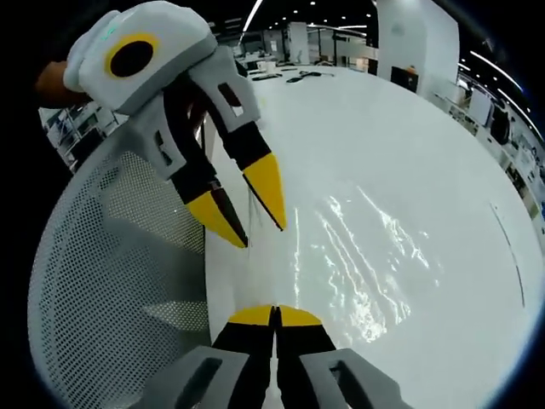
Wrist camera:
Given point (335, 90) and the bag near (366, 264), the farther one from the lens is point (335, 90).
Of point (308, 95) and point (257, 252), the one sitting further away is point (308, 95).
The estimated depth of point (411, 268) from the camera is 15.8 cm.
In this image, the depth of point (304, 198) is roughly 22.9 cm.
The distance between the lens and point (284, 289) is 16.6 cm.
